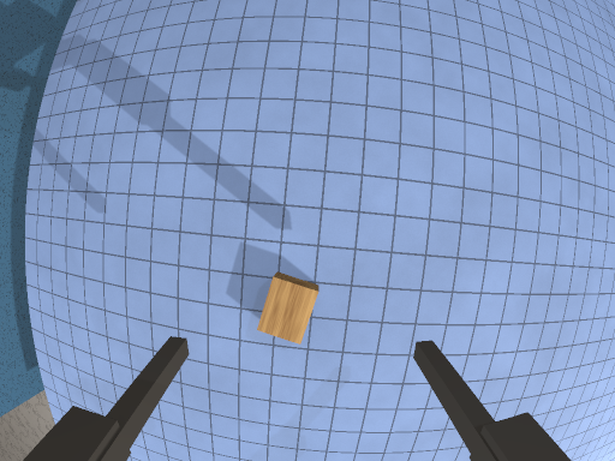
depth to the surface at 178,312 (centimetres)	19.3
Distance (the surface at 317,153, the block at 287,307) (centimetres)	9.5
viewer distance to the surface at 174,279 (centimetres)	19.2
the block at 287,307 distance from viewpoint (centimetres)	17.1
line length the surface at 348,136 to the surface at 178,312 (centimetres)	16.4
